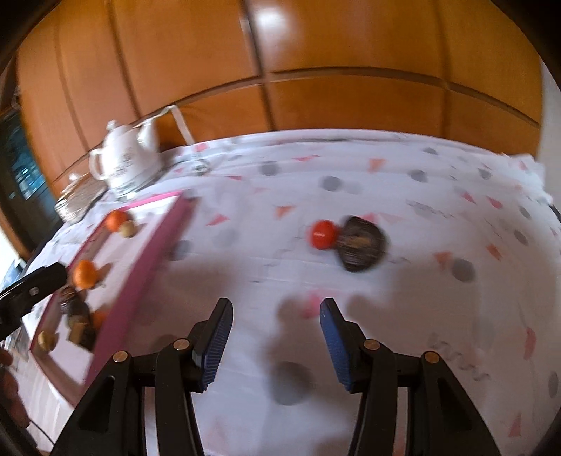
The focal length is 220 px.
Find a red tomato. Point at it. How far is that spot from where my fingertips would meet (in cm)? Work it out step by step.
Where the fingertips would meet: at (277, 304), depth ≈ 12.9 cm
Red tomato: at (324, 230), depth ≈ 19.5 cm
Ahead = object depth − fingertip depth = 19.5 − 12.9 = 6.6 cm
Right of the fingertips ≈ 4.4 cm
Down from the fingertips ≈ -5.0 cm
Total distance = √(ahead² + right² + down²) = √(6.6² + 4.4² + (-5.0)²) = 9.4 cm
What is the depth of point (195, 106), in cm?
41.1
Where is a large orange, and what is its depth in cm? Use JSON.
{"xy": [115, 217], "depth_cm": 28.4}
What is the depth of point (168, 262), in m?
0.221
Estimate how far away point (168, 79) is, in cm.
35.9
